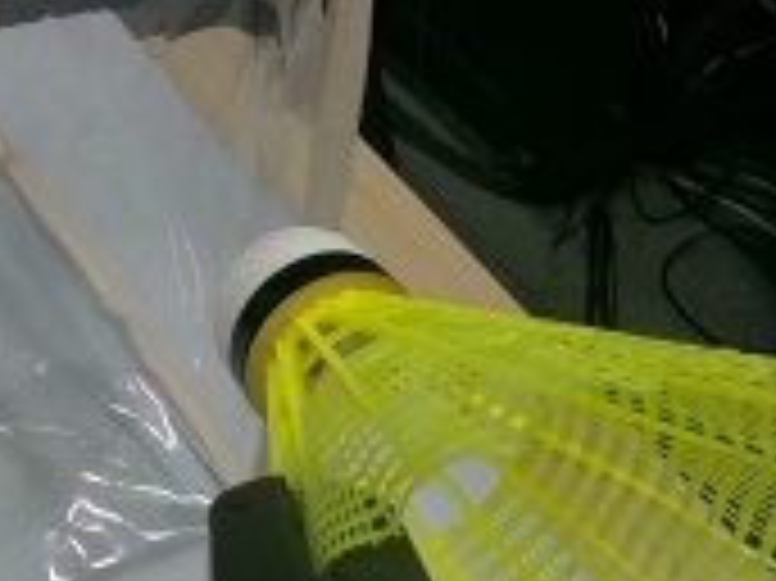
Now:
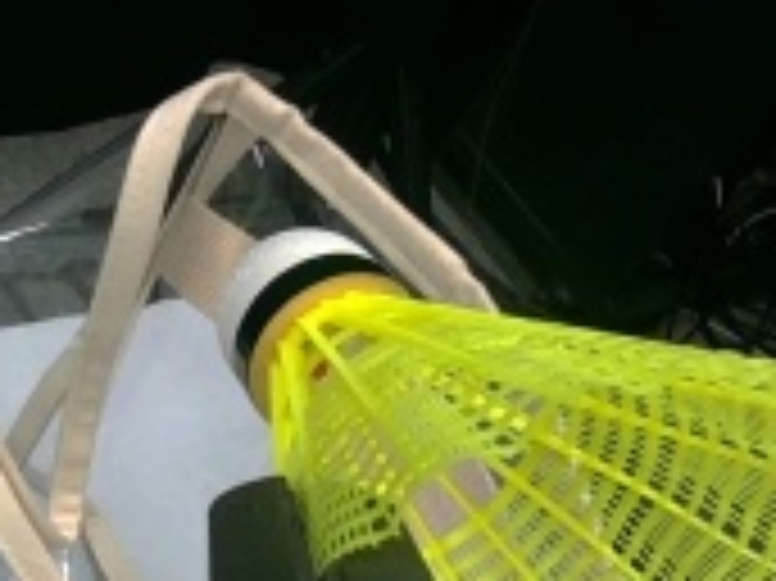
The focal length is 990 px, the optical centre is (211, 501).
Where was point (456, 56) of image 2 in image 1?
out of view
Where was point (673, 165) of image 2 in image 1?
[615, 10]
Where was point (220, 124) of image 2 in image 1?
out of view
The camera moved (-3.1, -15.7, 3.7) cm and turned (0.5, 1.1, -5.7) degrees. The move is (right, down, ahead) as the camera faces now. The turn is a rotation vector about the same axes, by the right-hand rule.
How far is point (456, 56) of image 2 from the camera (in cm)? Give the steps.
In image 1: out of view, so can't triangulate
Estimated depth: about 126.8 cm
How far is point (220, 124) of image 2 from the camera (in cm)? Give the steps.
In image 1: out of view, so can't triangulate
Estimated depth: about 24.7 cm
